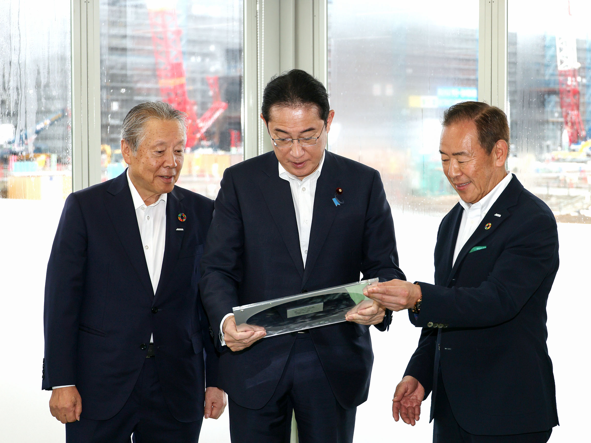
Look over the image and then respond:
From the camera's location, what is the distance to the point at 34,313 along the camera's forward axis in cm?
328

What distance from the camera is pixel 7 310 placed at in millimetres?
3186

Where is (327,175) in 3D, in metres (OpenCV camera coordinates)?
(0.12, -0.17, 2.21)

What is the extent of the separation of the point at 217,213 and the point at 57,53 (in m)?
1.67

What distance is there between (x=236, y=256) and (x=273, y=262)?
140 mm

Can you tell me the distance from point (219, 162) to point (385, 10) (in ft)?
4.76

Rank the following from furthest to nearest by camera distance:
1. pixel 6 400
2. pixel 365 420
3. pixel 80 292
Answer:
pixel 365 420
pixel 6 400
pixel 80 292

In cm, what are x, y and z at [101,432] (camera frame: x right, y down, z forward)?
(-73, 80, 224)

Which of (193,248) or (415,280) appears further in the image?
(415,280)

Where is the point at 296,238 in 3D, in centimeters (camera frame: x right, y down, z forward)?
(0, 6, 213)

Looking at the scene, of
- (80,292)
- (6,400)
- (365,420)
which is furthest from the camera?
(365,420)

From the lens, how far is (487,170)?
2.08m

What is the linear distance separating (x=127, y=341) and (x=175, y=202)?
1.90ft

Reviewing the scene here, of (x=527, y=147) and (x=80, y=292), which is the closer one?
(x=80, y=292)

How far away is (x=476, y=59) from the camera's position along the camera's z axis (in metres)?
3.48

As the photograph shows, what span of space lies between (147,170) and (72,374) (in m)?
0.81

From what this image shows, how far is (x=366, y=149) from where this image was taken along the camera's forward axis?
3.94 m

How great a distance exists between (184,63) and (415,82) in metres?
1.45

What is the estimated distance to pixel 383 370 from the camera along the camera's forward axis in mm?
3855

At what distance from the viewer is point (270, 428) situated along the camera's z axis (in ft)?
6.96

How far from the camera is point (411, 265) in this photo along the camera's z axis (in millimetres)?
3796

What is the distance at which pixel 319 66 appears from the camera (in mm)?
4034
